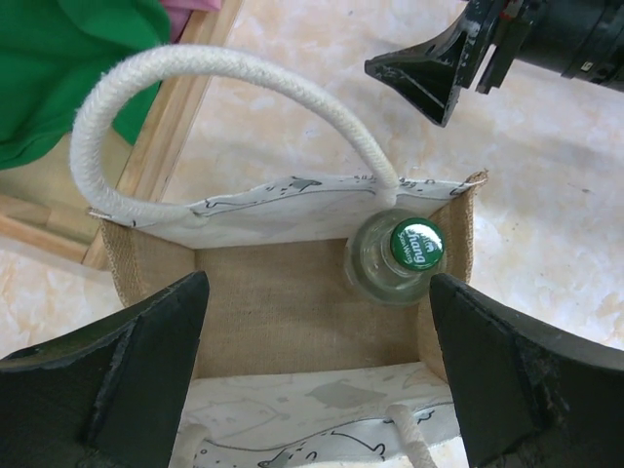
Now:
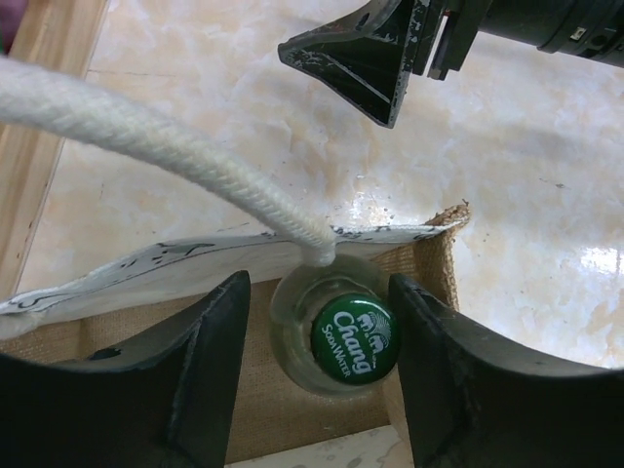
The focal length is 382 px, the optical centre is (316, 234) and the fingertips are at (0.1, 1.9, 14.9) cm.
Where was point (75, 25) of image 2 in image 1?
[214, 37]
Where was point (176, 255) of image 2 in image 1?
[294, 191]
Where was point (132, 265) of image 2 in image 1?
[270, 190]
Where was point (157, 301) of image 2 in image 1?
[250, 244]
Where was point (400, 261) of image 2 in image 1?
[440, 218]
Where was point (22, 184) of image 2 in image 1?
[167, 149]
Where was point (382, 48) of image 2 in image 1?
[442, 68]
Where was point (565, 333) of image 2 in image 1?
[577, 313]
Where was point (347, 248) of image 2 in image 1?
[404, 203]
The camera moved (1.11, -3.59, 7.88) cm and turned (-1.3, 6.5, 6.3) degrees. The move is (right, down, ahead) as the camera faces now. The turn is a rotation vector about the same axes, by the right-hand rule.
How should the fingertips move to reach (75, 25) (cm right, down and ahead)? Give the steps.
Match in image 1: (214, 37)
Lens distortion: small
Without the rotation = (214, 37) rotated by (1.3, -6.5, -6.3) degrees = (141, 33)
Shift in x = 141 - 75 = 66 px
Pixels from centre = 141 - 316 = -175 px
Depth = (focal length · move right - pixels from centre · move ahead) / shift = (382 · 1.11 - (-175) · 7.88) / 66 = (424.02 - (-1379)) / 66 = 1803.02 / 66 = 27.3 cm
Right of the camera ≈ -17.5 cm
Down from the camera ≈ -15.1 cm
Offset = (right, down, depth) - fingertips = (-17.5, -15.1, 27.3) - (0.1, 1.9, 14.9) = (-17.6, -17.0, 12.4) cm
Between the fingers? no
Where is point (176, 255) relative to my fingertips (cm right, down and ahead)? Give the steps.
Match in image 1: (294, 191)
Lens distortion: small
Without the rotation = (294, 191) rotated by (1.3, -6.5, -6.3) degrees = (245, 187)
Shift in x = 245 - 176 = 69 px
Pixels from centre = 245 - 316 = -71 px
Depth = (focal length · move right - pixels from centre · move ahead) / shift = (382 · 1.11 - (-71) · 7.88) / 69 = (424.02 - (-559.48)) / 69 = 983.5 / 69 = 14.3 cm
Right of the camera = (x - centre x) · depth / focal length = (176 - 316) · 14.3 / 382 = -5.2 cm
Down from the camera = (y - centre y) · depth / focal length = (255 - 234) · 14.3 / 382 = 0.8 cm
Offset = (right, down, depth) - fingertips = (-5.2, 0.8, 14.3) - (0.1, 1.9, 14.9) = (-5.3, -1.1, -0.6) cm
Between the fingers? no
